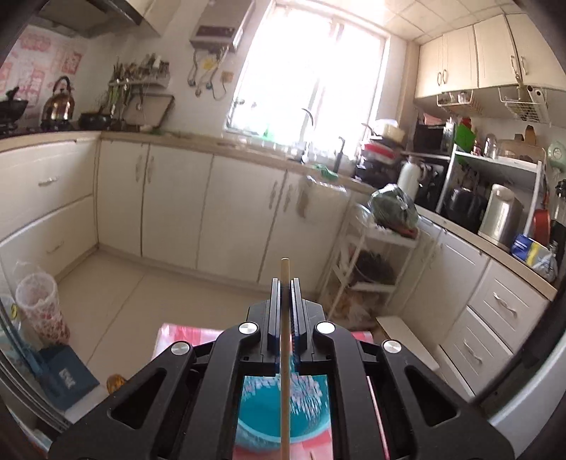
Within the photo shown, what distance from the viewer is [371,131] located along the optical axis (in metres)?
1.40

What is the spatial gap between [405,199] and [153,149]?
4.196 feet

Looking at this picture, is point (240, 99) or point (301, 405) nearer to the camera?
point (301, 405)

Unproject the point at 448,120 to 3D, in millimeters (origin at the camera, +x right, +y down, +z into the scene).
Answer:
(1179, -772, 1049)

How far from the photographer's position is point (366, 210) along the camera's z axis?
94.6 cm

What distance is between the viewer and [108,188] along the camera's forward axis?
95.9 cm

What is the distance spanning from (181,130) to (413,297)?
1834 millimetres

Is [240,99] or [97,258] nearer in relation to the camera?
[97,258]

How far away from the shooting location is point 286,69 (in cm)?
134.9

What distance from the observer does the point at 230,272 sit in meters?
1.23

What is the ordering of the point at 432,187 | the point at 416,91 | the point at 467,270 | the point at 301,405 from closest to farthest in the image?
the point at 301,405 → the point at 467,270 → the point at 432,187 → the point at 416,91

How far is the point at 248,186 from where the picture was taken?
1.06 m

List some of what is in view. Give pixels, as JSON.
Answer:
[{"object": "blue cut-out holder", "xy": [261, 410]}, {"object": "pale wooden chopstick", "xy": [286, 339]}, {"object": "white wire rack", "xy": [370, 262]}]

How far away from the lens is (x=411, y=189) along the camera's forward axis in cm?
115.3

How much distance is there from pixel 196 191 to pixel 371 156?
1.11 metres

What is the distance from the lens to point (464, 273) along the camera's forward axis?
0.67 metres

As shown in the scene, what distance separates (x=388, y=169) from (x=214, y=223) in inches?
47.27

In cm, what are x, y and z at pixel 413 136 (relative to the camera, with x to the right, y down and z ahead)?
(86.8, -61.4, 114.5)
